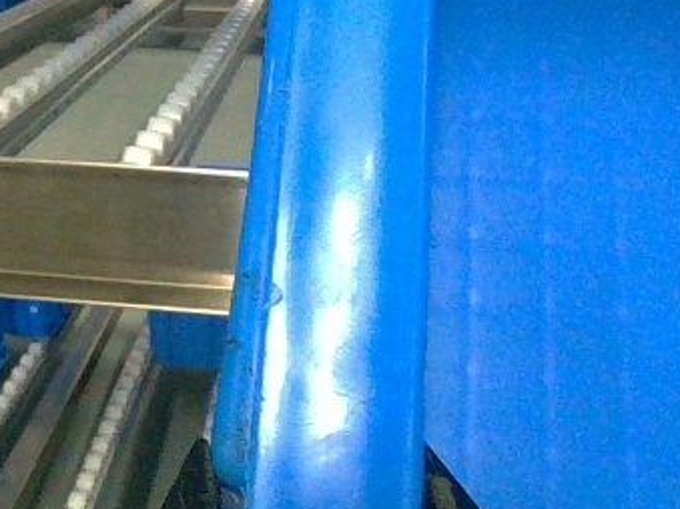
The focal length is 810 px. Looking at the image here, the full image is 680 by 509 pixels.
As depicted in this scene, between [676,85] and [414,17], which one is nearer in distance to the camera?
[414,17]

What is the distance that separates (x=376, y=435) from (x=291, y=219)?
0.92 inches

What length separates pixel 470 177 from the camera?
0.832 feet

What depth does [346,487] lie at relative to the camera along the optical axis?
6.9cm

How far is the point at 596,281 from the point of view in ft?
0.823

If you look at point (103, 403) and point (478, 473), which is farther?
point (103, 403)

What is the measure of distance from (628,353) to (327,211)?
18.6 cm

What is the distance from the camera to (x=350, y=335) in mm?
76

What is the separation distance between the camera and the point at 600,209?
0.856 ft

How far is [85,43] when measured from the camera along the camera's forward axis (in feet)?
3.051

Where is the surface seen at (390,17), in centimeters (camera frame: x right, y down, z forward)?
(0.5, -2.6, 9.0)

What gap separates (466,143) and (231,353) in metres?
0.187

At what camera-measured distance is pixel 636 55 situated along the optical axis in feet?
0.930

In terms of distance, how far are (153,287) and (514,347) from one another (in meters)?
0.322

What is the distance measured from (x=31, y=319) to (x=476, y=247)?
1136 mm

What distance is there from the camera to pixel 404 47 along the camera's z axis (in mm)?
89

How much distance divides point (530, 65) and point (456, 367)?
0.359 feet

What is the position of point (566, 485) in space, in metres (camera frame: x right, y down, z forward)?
(0.060, 0.063, 0.225)

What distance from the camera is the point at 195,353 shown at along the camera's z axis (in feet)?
3.770

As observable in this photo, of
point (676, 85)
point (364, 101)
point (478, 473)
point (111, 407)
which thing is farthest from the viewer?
point (111, 407)

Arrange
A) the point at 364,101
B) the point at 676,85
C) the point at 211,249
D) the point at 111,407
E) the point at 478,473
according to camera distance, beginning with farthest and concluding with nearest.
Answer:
the point at 111,407
the point at 211,249
the point at 676,85
the point at 478,473
the point at 364,101

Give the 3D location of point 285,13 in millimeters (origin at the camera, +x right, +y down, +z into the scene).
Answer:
(-6, -27, 91)

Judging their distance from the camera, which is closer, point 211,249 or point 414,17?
point 414,17
